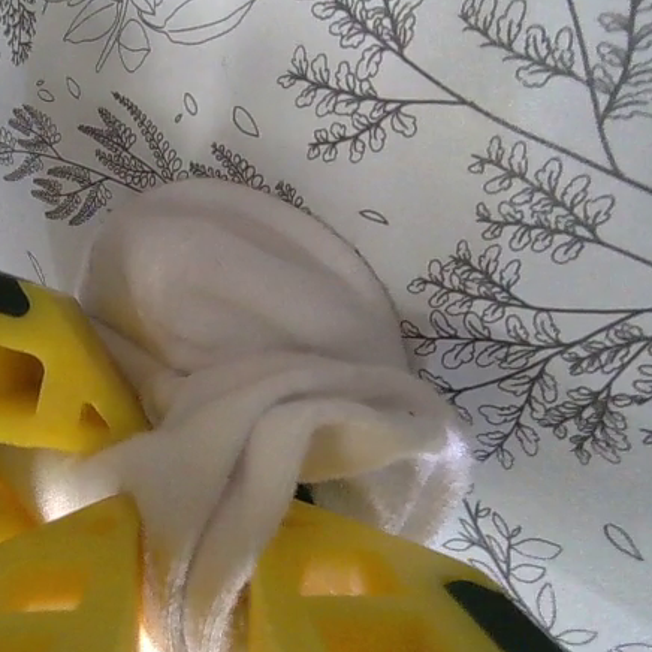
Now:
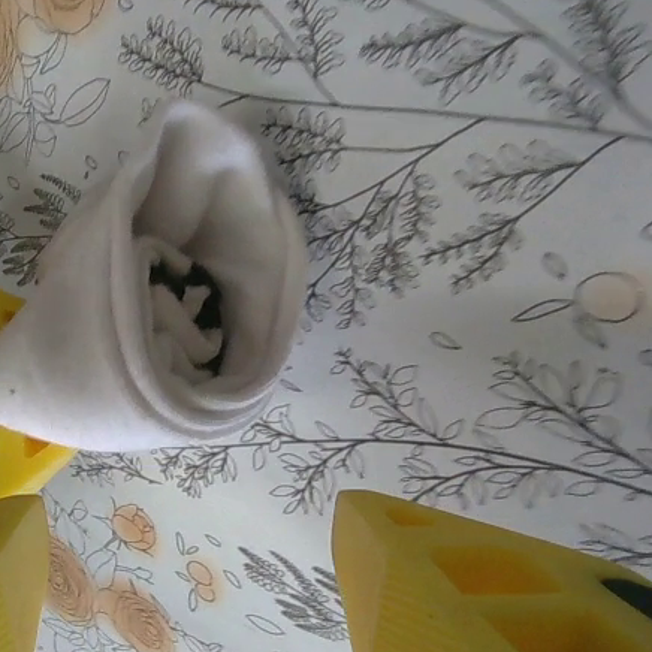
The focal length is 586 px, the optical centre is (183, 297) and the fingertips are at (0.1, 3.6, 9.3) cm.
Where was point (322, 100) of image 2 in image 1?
[594, 160]
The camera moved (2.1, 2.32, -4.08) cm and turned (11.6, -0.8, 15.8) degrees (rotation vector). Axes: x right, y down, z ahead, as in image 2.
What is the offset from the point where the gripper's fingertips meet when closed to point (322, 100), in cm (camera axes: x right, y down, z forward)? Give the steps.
Same point in image 1: (594, 160)
Lens distortion: small
With the camera's turn undone = (594, 160) rotated by (-11.6, 0.8, -15.8) degrees = (552, 176)
Disparity in x = 552 − 322 = 230 px
Pixels from centre = 552 − 183 = 369 px
Depth = (focal length × move right − pixels from centre × move ahead) / disparity = (586 × 2.1 − 369 × (-4.08)) / 230 = (1230.6 − (-1505.52)) / 230 = 2736.12 / 230 = 11.9 cm
Right of the camera = (x − centre x) × depth / focal length = (322 − 183) × 11.9 / 586 = 2.8 cm
Down from the camera = (y − centre y) × depth / focal length = (100 − 297) × 11.9 / 586 = -4.0 cm
Offset = (right, down, depth) − fingertips = (2.8, -4.0, 11.9) − (0.1, 3.6, 9.3) = (2.7, -7.6, 2.6) cm
Between the fingers? no
